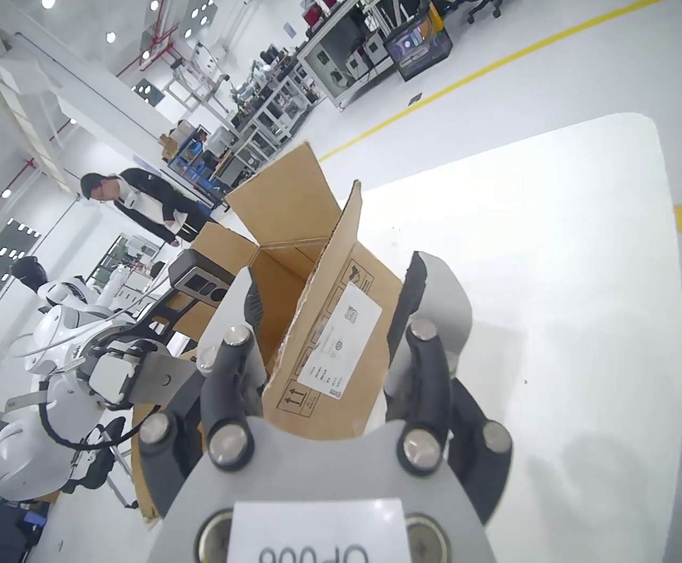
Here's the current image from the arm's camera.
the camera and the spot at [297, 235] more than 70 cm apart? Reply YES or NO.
NO
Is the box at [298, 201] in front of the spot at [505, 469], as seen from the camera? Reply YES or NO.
NO
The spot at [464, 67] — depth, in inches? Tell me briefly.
In camera coordinates, the spot at [464, 67] has a depth of 75.7 in.
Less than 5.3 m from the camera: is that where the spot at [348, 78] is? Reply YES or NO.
YES
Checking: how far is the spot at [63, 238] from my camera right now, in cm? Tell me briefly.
Measured from the camera, the spot at [63, 238] is 556.9 cm away.
